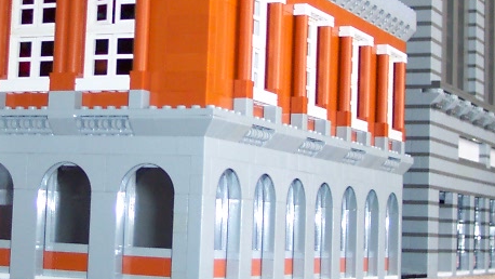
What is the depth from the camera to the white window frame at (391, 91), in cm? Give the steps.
Edges: (390, 45), (387, 137)
True size across the view ≈ 6.6 cm
Apparent size = sqrt((390 - 387)^2 + (137 - 45)^2) = 92 px
Focal length ≈ 1230 px
Distance = focal length * true size / apparent size = 1230 * 6.6 / 92 = 88.2 cm
